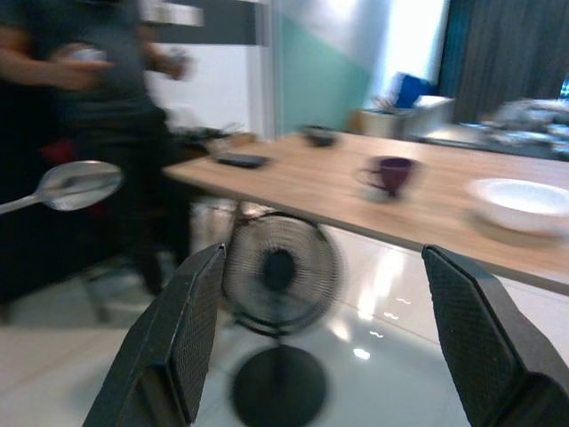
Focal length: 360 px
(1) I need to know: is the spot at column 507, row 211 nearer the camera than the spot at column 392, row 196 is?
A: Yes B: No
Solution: A
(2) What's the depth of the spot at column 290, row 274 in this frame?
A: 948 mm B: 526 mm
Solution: A
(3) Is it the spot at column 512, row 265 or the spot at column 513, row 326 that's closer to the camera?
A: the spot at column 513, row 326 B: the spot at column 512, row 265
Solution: A
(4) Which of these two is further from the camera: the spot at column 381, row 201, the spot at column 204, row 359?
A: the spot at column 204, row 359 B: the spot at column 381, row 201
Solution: B
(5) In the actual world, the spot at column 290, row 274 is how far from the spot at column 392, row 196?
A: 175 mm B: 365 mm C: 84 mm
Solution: B
